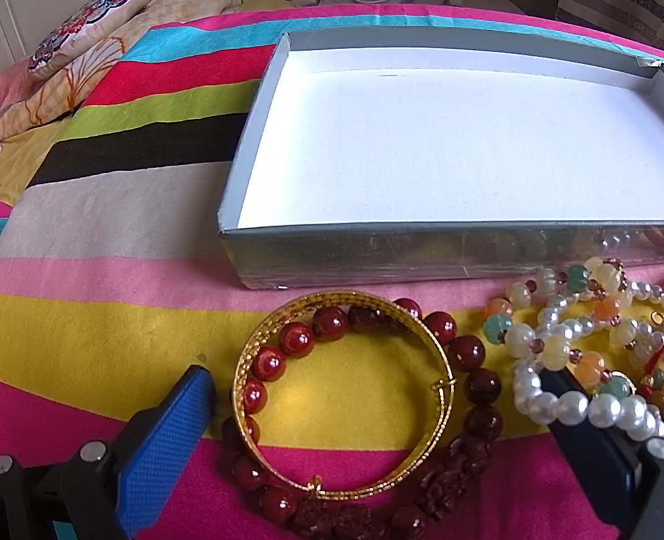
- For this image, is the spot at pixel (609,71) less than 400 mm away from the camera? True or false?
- True
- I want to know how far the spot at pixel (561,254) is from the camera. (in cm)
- 11.6 cm
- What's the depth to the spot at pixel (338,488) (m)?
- 0.098 m
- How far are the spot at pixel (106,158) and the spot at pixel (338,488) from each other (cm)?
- 22.4 cm
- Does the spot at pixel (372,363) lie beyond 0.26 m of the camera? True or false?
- False
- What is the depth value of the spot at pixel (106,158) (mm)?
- 207 mm
